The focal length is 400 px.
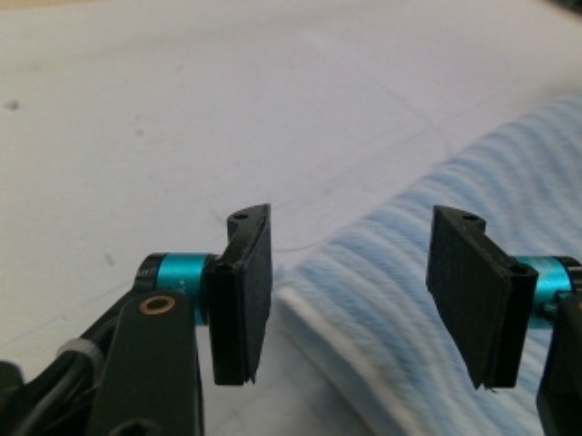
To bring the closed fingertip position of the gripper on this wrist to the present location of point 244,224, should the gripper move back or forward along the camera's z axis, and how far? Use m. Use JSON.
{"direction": "back", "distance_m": 0.019}

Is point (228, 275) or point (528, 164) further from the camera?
point (528, 164)

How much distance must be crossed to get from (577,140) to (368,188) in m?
0.14

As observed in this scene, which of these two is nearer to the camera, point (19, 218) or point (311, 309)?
point (311, 309)

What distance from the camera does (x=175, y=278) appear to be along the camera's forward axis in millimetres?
80

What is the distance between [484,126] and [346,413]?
20.2 centimetres

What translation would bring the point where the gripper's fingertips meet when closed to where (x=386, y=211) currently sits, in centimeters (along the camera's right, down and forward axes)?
(2.6, -1.0, 6.0)

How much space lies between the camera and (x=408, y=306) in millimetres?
128

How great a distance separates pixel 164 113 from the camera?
0.20m

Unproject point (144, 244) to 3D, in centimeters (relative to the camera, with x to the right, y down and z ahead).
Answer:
(-5.4, 1.0, 15.1)

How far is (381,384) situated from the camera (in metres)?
0.12

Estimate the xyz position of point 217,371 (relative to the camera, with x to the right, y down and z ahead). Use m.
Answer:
(-0.014, 0.030, 0.077)

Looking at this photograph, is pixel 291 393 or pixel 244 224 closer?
pixel 244 224

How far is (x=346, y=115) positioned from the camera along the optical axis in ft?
0.75

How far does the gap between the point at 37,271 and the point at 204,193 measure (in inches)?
2.60

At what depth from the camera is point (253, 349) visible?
3.15 inches

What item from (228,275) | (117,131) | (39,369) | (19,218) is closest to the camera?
(228,275)

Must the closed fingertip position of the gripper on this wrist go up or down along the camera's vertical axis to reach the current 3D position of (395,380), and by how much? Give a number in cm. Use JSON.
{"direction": "down", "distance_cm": 4.3}

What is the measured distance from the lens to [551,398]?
0.07 meters

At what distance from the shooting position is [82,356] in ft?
0.21

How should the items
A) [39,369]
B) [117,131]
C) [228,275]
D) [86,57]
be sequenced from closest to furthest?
[228,275], [39,369], [117,131], [86,57]

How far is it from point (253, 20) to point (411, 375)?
0.862 ft

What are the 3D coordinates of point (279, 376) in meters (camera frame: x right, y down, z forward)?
(-0.004, 0.051, 0.126)

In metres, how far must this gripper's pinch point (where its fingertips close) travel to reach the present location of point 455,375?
0.05

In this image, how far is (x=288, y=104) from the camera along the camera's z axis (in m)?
0.23

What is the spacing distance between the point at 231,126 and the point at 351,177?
0.219 feet

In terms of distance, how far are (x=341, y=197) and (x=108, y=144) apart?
0.11 meters
